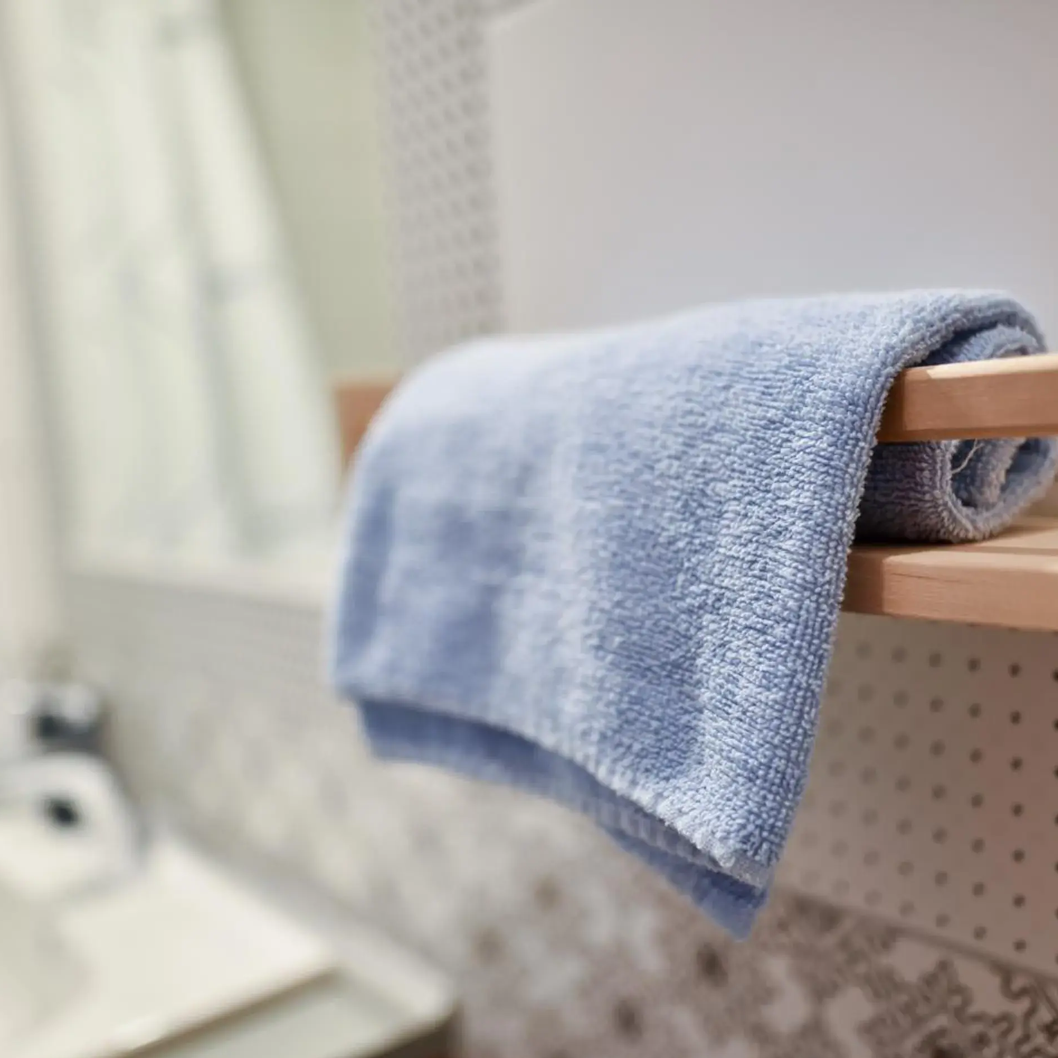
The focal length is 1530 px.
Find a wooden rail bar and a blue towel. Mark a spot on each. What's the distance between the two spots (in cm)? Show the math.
Wooden rail bar: at (961, 396), depth ~ 47.5 cm
Blue towel: at (654, 559), depth ~ 57.0 cm
Gap across the image ~ 10.5 cm
Depth gap = 57.0 - 47.5 = 9.5 cm
Straight-line distance = sqrt(gap across the image**2 + depth gap**2) = sqrt(10.5**2 + 9.5**2) = 14.2 cm
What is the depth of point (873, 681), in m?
0.67
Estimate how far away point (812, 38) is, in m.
0.65
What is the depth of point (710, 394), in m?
0.55
